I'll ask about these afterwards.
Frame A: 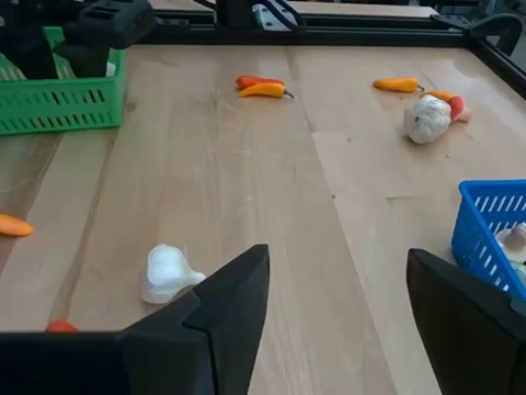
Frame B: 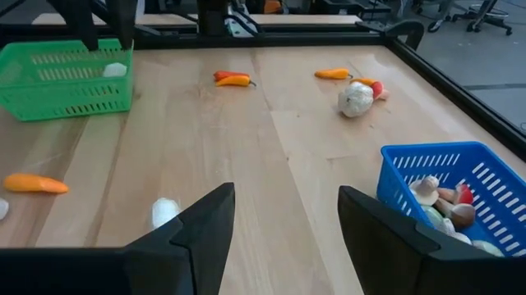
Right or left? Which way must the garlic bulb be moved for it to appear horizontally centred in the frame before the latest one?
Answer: left
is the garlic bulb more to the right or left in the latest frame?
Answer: right
